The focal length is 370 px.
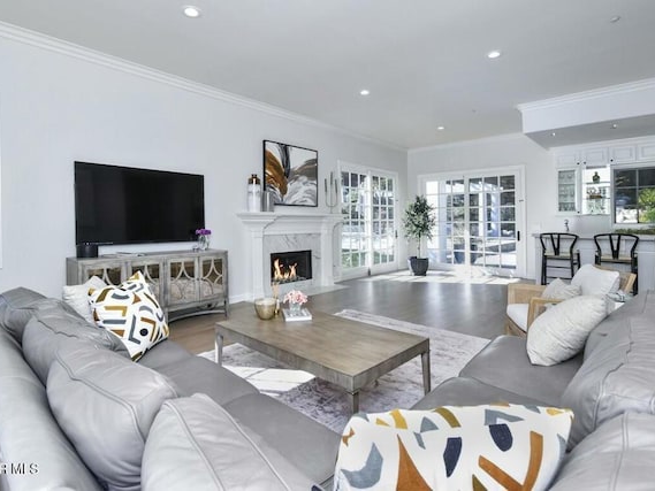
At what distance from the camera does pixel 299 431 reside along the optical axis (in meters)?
1.28

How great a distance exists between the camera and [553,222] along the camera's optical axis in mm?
7128

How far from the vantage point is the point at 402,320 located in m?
4.28

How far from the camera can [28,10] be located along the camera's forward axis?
3.08 meters

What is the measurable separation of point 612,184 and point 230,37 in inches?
265

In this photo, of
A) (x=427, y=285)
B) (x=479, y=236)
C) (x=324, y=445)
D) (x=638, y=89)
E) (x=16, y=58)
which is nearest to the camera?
(x=324, y=445)

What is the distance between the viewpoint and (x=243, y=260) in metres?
5.38

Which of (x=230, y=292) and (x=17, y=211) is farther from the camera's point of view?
(x=230, y=292)

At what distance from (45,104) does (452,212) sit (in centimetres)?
742

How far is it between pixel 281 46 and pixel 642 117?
4.85 m

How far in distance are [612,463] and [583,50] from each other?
4.63 meters

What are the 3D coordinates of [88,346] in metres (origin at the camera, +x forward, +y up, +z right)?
(1.05, -0.29, -0.68)

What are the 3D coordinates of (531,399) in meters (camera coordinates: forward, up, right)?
(1.50, -0.62, 0.82)

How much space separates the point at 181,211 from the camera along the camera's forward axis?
458cm

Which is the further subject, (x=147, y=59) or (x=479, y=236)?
(x=479, y=236)

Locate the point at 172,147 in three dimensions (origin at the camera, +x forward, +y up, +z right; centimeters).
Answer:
(452, 119, -190)

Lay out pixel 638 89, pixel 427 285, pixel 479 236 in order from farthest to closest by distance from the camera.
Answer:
pixel 479 236
pixel 427 285
pixel 638 89

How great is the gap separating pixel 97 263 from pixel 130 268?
30cm

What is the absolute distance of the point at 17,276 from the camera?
3.43 meters

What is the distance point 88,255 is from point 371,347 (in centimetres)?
308

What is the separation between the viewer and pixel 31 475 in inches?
22.8

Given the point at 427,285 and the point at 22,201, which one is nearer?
the point at 22,201

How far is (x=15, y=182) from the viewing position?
3.40m
